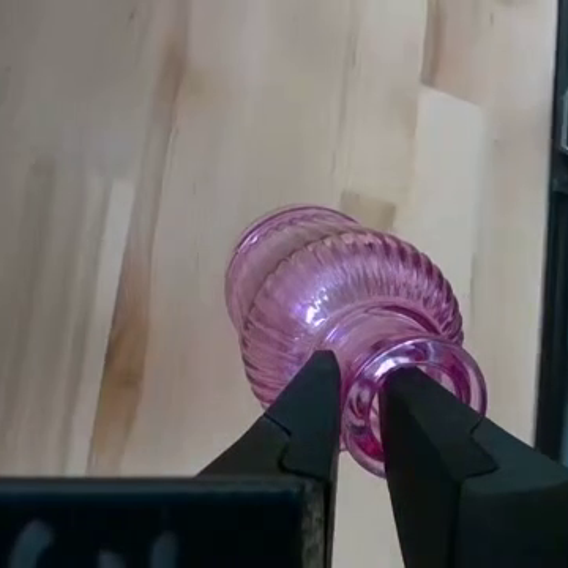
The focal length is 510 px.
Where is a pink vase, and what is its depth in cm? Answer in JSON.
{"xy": [336, 289], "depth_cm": 12.2}
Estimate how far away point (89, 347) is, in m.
0.204
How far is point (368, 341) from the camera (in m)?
0.110
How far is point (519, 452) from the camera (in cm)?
6.5
